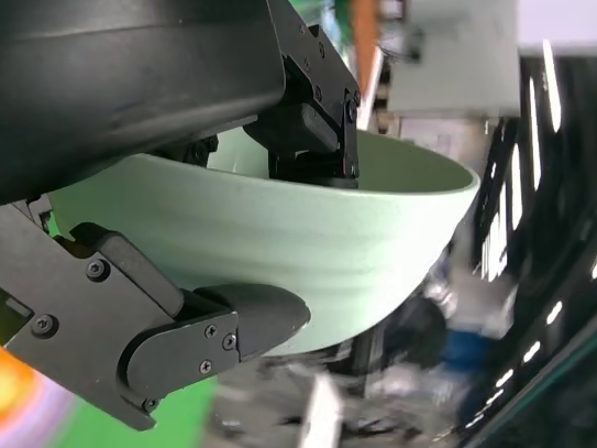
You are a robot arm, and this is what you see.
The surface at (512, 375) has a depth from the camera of 549.3 centimeters.
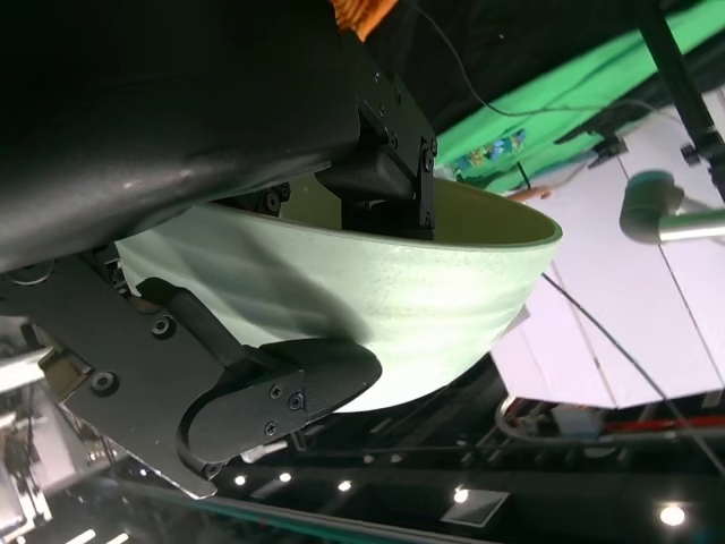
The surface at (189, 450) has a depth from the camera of 7.9 centimeters.
